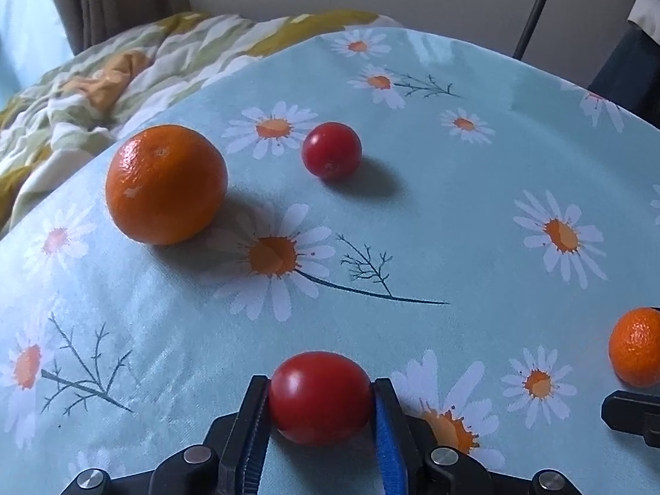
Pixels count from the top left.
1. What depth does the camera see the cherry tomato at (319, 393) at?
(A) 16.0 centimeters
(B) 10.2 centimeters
B
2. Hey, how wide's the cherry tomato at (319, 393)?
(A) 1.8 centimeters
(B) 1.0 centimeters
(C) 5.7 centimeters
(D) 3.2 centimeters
D
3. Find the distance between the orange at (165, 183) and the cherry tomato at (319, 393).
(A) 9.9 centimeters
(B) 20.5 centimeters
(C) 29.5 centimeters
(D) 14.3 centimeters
A
